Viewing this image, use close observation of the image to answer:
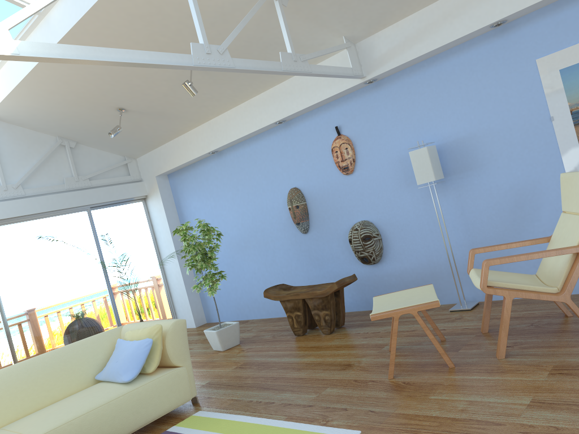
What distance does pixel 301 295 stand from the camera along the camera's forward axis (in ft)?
15.9

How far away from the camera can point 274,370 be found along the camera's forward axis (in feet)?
13.3

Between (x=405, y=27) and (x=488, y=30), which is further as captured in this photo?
(x=405, y=27)

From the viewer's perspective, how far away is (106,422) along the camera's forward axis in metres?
3.15

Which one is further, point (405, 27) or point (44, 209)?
point (44, 209)

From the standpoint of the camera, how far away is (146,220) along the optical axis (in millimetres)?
7284

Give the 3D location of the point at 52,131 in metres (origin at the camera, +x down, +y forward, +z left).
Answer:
(-1.08, 6.38, 3.02)

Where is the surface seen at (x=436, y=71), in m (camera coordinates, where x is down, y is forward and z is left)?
(-1.27, 4.37, -1.28)

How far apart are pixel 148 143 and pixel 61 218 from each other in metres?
1.47

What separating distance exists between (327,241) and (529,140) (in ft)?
7.55

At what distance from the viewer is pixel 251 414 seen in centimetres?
324

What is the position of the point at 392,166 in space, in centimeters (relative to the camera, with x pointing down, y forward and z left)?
(-49, 481, -98)

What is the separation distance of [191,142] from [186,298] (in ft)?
7.26

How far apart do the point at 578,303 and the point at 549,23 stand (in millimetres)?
2096

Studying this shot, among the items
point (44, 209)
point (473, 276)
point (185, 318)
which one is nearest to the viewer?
point (473, 276)

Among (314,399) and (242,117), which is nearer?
(314,399)

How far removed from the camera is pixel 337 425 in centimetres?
275

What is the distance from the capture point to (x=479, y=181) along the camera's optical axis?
4290 mm

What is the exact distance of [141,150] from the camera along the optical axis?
6974mm

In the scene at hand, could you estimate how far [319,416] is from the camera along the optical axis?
2.94m

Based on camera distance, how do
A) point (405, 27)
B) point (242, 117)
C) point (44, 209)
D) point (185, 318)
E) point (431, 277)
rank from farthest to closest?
point (185, 318)
point (44, 209)
point (242, 117)
point (431, 277)
point (405, 27)

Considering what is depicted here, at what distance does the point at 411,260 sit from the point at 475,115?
57.8 inches

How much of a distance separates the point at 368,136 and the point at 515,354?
2.54m
